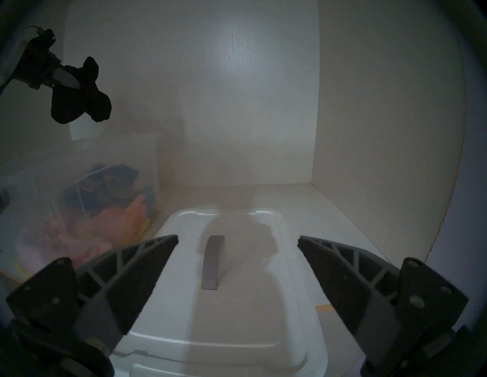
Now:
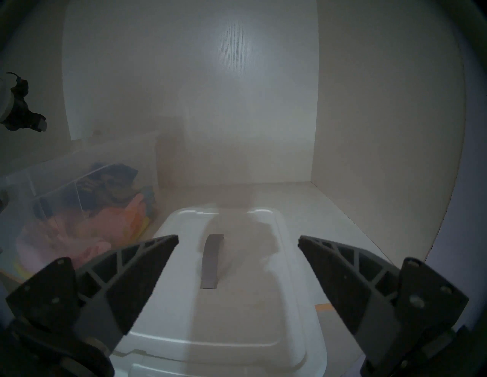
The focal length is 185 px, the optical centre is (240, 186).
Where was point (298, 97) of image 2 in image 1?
[299, 98]
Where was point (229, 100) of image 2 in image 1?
[229, 101]
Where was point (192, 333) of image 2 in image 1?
[193, 333]
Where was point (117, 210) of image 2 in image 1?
[118, 211]
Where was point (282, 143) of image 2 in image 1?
[282, 145]
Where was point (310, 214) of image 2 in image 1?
[310, 215]
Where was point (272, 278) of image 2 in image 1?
[272, 279]
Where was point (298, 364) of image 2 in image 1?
[298, 364]
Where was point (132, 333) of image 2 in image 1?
[132, 333]
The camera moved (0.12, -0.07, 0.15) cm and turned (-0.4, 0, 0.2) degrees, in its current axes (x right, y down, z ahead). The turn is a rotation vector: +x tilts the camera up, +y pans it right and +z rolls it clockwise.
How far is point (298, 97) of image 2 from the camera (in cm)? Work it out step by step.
Same point in image 1: (299, 98)
Lens distortion: small
With the camera's turn undone = (299, 98) rotated by (0.4, 0, -0.2) degrees = (299, 96)
Parallax in x = 299 - 298 = 1 px, too small to triangulate
Depth: about 61.1 cm
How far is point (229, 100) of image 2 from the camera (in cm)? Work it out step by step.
Same point in image 1: (229, 101)
Lens distortion: small
With the camera's turn undone = (229, 101) rotated by (0.4, 0, -0.2) degrees = (229, 99)
Parallax in y = 99 - 100 = -1 px, too small to triangulate
Depth: about 61.4 cm
